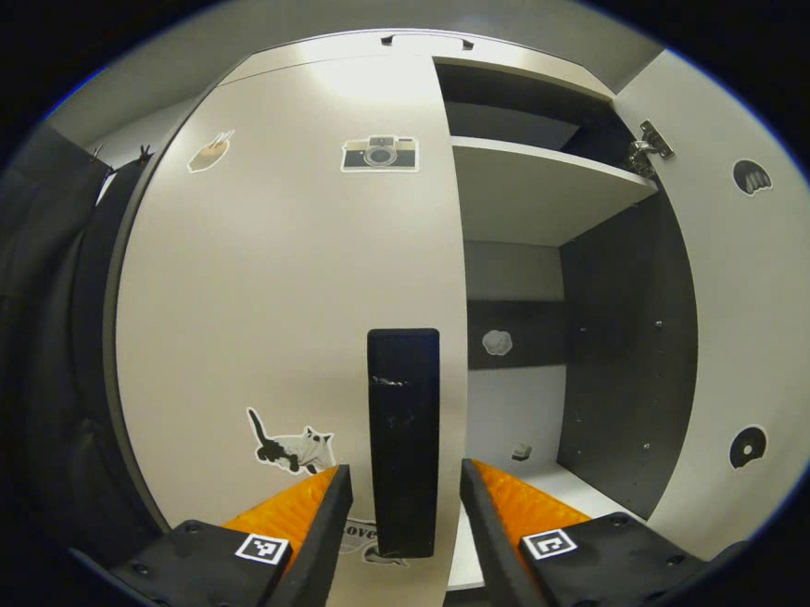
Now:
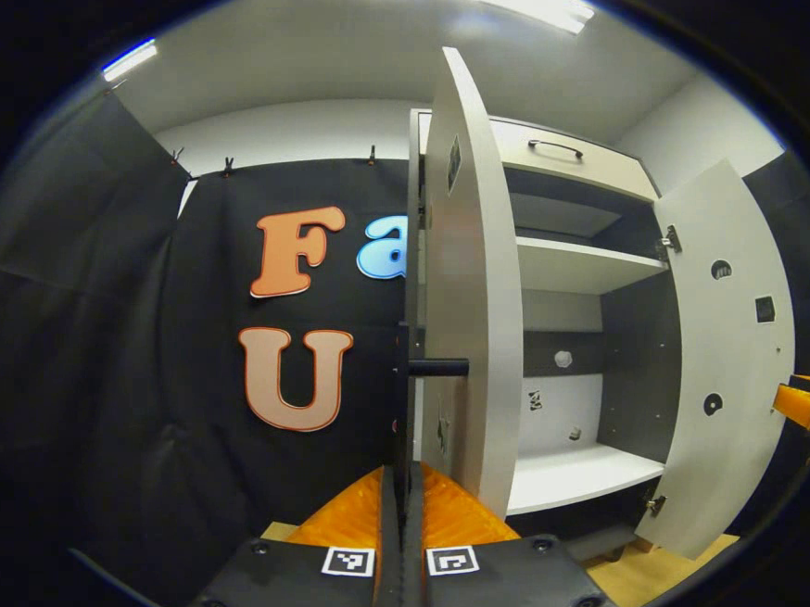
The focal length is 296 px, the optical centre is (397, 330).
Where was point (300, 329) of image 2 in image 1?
hidden
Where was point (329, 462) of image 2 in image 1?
hidden
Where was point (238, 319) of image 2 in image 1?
hidden
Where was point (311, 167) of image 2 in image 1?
hidden
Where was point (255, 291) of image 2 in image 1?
hidden
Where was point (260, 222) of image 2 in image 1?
hidden
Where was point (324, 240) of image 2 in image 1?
hidden
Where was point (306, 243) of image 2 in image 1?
hidden
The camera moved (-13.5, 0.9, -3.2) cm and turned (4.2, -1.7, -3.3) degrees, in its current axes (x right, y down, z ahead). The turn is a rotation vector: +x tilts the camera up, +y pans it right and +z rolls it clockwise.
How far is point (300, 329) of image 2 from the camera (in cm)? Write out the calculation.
Same point in image 1: hidden, so can't triangulate
Depth ≈ 75.4 cm
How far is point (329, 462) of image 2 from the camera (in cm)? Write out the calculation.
Same point in image 1: hidden, so can't triangulate
Depth ≈ 72.1 cm
